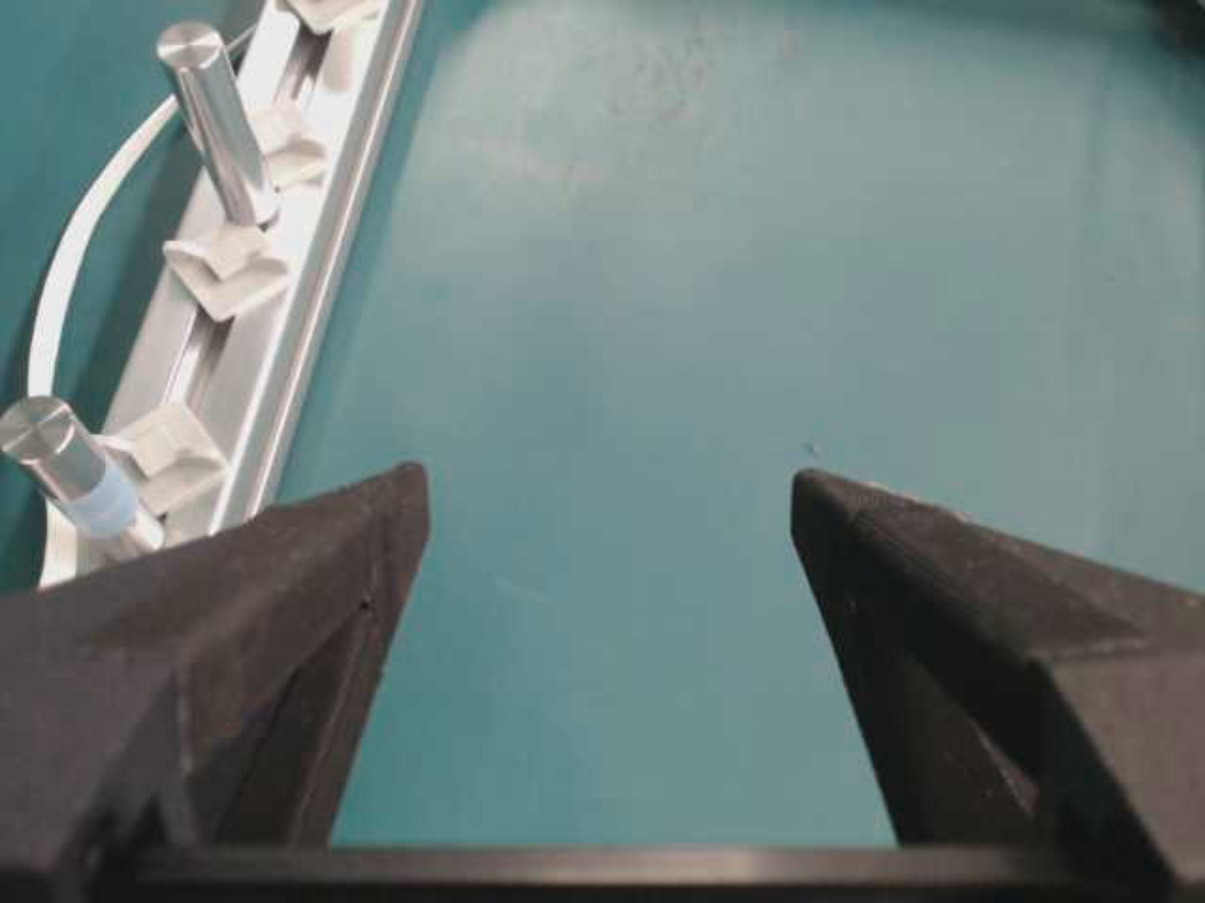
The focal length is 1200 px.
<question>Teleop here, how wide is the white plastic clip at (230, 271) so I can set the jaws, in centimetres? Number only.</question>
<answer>1.9</answer>
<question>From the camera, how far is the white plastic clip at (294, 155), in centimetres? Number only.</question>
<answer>27.4</answer>
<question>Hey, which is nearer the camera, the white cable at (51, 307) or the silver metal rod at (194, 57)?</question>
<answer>silver metal rod</answer>
